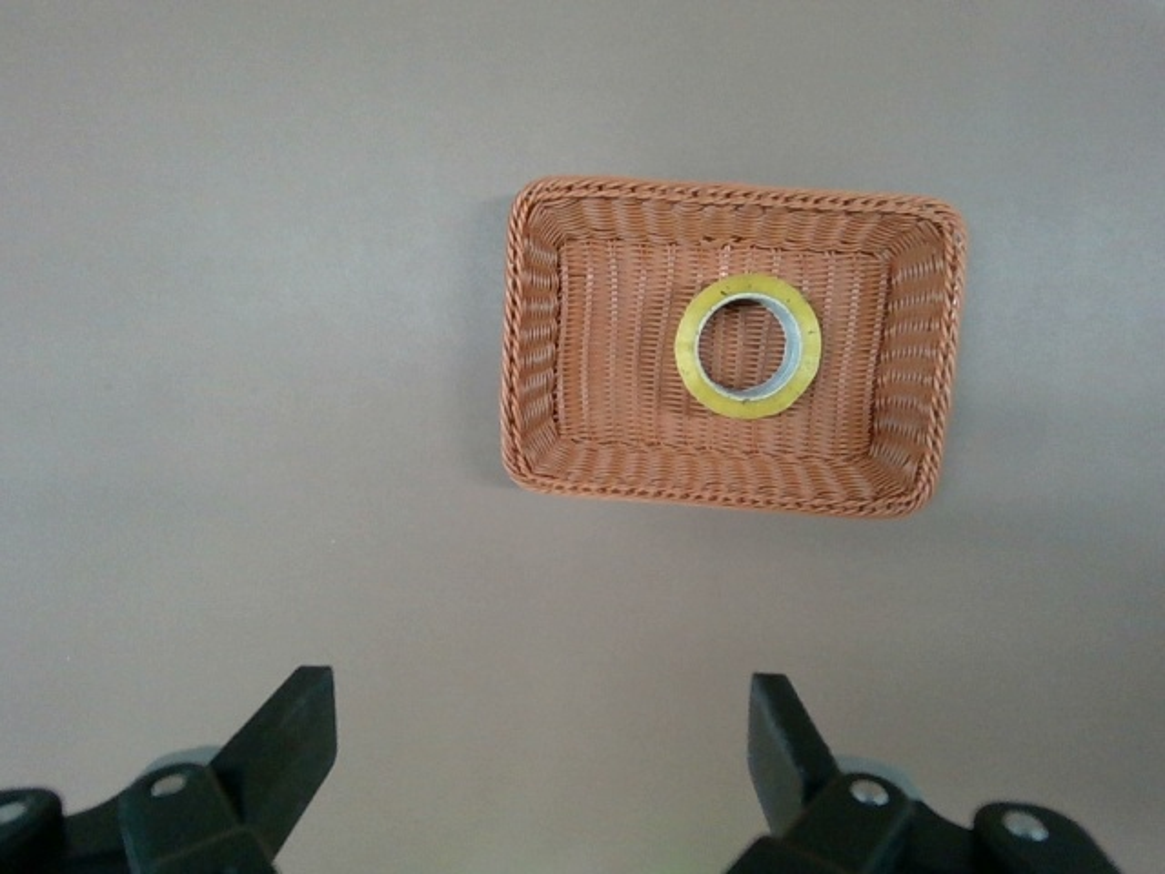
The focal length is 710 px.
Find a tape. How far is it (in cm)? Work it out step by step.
Pixel: (687, 346)
Opposite edges: (674, 346), (821, 346)
Size in the image = 821 - 674 = 147 px
True size: about 11.5 cm
Distance from the camera = focal length * true size / size in the image = 710 * 11.5 / 147 = 55.5 cm
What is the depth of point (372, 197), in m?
0.602
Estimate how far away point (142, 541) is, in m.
0.661
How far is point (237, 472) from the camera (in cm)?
64.6
